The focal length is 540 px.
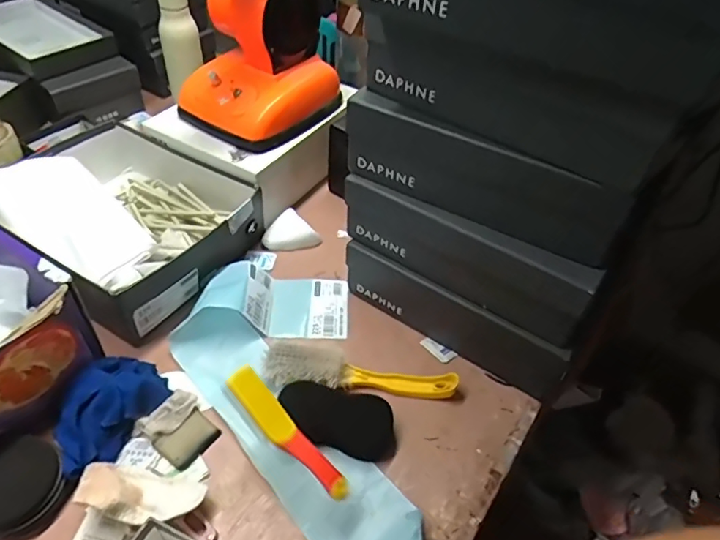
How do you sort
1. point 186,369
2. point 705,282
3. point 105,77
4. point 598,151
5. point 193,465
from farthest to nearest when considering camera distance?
point 705,282
point 105,77
point 186,369
point 193,465
point 598,151

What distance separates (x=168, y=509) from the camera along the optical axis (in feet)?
1.67

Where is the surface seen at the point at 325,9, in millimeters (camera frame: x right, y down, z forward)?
(-67, -503, 1035)

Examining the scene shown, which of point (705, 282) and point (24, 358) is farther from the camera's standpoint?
point (705, 282)

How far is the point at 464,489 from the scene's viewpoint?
560 millimetres

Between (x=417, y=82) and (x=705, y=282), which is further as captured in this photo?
(x=705, y=282)

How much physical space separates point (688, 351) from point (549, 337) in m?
0.58

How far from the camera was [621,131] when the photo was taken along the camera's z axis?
45.0 centimetres

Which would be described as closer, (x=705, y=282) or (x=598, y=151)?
(x=598, y=151)

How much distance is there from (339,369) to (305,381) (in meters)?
0.04

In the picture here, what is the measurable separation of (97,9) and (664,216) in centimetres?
103.8

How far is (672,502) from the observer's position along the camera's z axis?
846 millimetres

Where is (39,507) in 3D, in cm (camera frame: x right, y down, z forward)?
(-31.3, 23.1, 52.1)

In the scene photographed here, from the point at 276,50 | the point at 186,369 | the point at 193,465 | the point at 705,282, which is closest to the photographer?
the point at 193,465

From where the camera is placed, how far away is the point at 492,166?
52.1 cm

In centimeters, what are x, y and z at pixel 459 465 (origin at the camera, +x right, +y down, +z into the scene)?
(10.8, 21.2, 57.9)

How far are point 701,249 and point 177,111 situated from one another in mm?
955

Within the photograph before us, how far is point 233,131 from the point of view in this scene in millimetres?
765

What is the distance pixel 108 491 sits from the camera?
19.52 inches

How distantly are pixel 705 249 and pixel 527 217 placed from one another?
0.68 m

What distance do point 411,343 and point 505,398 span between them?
0.437 feet

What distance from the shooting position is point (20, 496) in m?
0.52

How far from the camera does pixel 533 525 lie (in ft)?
2.65
